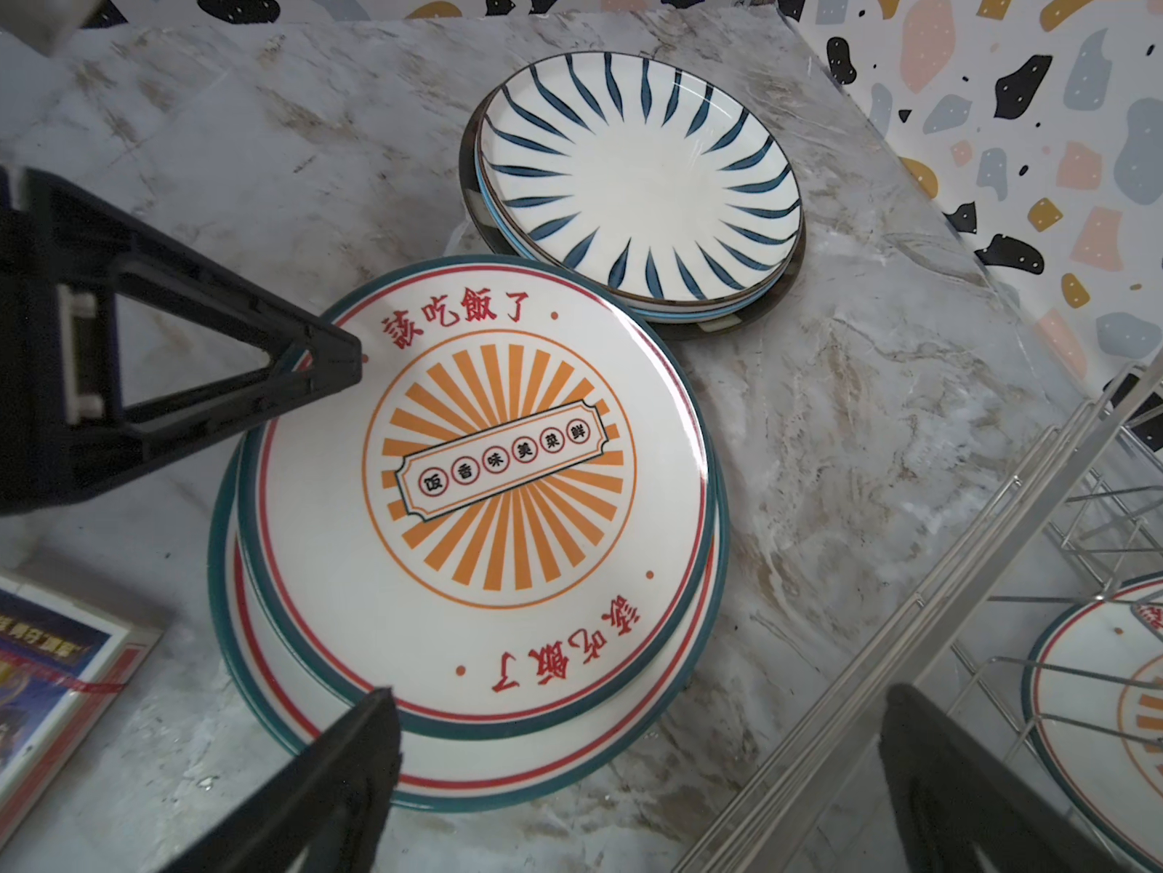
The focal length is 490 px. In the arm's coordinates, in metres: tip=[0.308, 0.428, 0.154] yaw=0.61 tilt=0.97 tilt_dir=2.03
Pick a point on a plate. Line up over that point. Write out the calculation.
Plate: at (457, 501)
Spot straight below the gripper: (579, 712)
Gap right in the image: about -0.054 m
Gap up in the image: about 0.072 m
Image right, in the arm's axes = (cos(yaw), sin(yaw)) = (cos(0.61), sin(0.61)) = (0.820, 0.573)
Image up, in the arm's axes = (-sin(yaw), cos(yaw)) = (-0.573, 0.820)
Move = gap right * image right + gap up * image up = -0.054 * (0.820, 0.573) + 0.072 * (-0.573, 0.820) = (-0.086, 0.028) m
Goal = tip + move = (0.308, 0.428) + (-0.086, 0.028) = (0.222, 0.456) m
Length of the move = sqrt((-0.086)^2 + 0.028^2) = 0.090 m
Lined up to begin with (within 0.02 m)? 0.090 >= 0.02, so no
